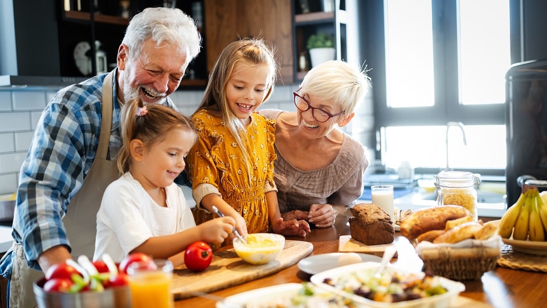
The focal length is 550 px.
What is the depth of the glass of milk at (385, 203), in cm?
231.2
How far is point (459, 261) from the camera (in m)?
1.591
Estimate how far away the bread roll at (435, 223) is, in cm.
175.6
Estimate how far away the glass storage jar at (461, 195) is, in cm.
205.1
